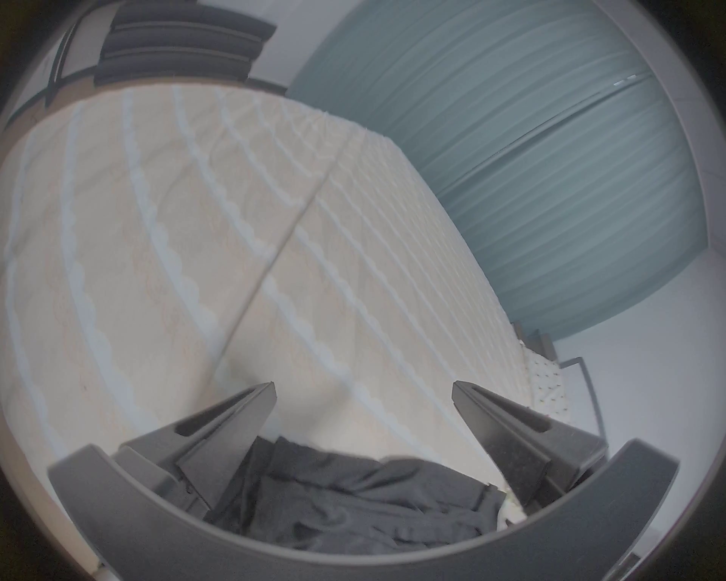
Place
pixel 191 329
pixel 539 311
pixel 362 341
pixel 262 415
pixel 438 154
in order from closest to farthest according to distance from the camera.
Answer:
1. pixel 262 415
2. pixel 191 329
3. pixel 362 341
4. pixel 438 154
5. pixel 539 311

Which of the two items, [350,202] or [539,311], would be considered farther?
[539,311]

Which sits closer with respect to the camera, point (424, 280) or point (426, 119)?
point (424, 280)

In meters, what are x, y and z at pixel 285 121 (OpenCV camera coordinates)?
(-0.152, -0.336, 0.299)

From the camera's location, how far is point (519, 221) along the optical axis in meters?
1.098

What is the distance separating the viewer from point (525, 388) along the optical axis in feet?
2.701

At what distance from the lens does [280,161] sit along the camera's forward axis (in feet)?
0.827

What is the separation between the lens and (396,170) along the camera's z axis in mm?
667

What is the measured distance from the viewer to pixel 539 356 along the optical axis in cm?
108.0

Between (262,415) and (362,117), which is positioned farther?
(362,117)

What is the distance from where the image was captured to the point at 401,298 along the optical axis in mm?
313

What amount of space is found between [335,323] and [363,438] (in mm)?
122

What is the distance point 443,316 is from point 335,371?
0.299 metres

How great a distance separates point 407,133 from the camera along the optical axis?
3.756 ft

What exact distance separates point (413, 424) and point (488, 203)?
1456 millimetres

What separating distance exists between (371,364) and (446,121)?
1543 millimetres

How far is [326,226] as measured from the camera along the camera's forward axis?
0.261 meters

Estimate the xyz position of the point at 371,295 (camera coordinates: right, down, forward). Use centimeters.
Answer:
(1.2, 0.7, 26.4)

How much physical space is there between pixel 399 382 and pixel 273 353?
16.1 cm

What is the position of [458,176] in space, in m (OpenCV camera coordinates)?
(0.659, -0.785, 1.152)

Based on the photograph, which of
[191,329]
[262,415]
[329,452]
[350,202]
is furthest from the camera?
[350,202]

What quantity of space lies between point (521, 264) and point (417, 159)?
3.604 ft

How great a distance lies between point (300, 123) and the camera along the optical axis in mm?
332
